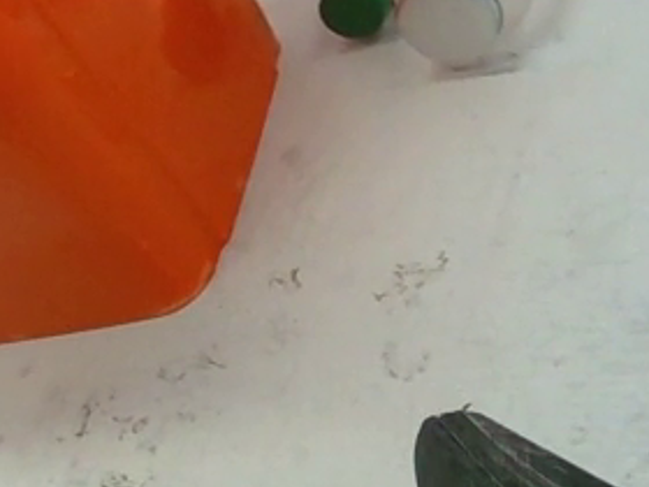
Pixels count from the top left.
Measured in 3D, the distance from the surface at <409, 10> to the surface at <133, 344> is 228 mm.
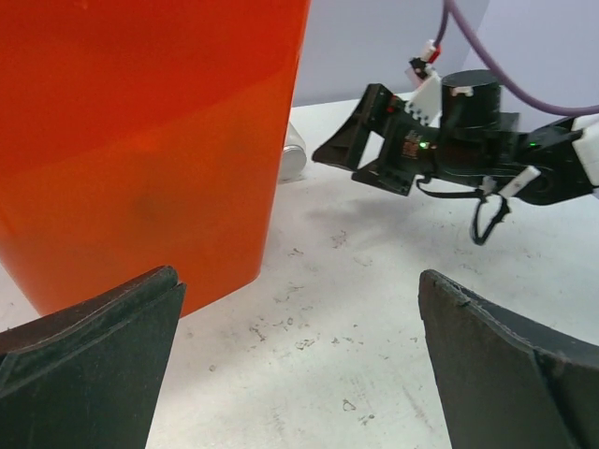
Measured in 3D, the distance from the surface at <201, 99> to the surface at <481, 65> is 866 mm.
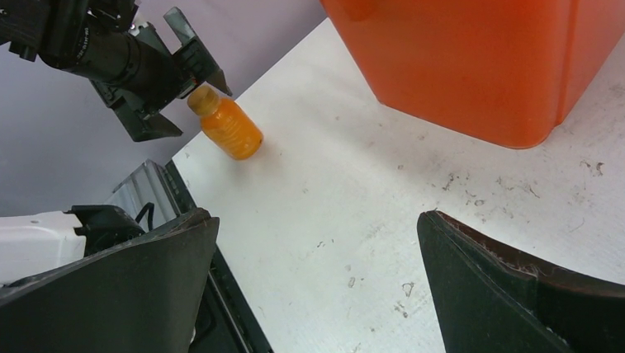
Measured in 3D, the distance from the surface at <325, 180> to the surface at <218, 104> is 183 mm.
